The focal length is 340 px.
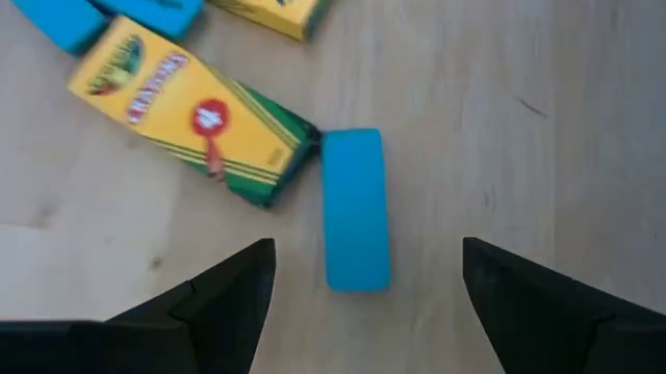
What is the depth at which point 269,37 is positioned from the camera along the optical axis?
143 mm

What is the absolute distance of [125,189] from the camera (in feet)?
0.43

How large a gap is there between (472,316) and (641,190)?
7.8cm

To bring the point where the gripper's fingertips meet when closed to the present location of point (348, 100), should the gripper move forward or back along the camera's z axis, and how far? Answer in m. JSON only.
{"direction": "forward", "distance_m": 0.025}

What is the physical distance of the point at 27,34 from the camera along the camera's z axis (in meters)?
0.15

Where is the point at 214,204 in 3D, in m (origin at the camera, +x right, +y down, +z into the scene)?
(-0.046, 0.005, 0.129)

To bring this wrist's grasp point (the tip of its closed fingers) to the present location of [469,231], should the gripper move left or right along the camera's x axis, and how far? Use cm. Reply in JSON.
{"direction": "right", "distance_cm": 3.8}

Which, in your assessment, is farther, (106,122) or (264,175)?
(106,122)

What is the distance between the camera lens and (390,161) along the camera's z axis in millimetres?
129

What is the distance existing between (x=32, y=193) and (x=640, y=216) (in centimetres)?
23.1

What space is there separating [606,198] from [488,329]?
0.239 ft

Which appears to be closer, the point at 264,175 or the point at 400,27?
the point at 264,175

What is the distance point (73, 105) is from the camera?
0.463 ft

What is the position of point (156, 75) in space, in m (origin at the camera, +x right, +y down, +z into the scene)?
(-0.069, -0.044, 0.128)

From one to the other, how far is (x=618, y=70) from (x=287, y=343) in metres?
0.16

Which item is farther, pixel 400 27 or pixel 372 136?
pixel 400 27

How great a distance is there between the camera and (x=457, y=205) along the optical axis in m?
0.12

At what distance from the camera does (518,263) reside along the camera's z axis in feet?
0.28

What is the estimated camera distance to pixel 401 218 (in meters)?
0.12

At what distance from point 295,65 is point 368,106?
0.117 ft

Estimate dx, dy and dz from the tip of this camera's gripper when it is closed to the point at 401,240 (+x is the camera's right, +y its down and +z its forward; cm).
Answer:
(1.4, -0.1, 1.3)

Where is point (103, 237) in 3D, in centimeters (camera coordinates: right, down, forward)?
(-8.9, 1.8, 12.8)

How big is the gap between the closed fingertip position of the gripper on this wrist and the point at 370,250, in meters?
0.002

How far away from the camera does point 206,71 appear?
0.13 meters

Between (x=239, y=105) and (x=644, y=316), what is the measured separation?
0.12 meters
